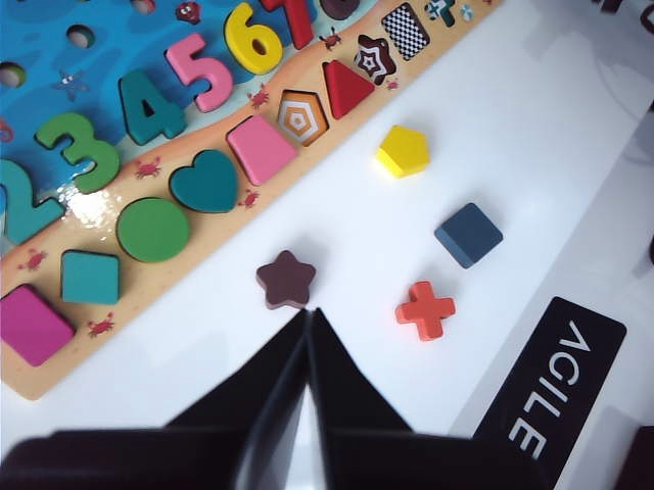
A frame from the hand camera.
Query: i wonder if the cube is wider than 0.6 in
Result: yes
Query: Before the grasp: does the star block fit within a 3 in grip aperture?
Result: yes
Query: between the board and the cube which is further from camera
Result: the cube
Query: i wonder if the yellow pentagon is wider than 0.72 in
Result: yes
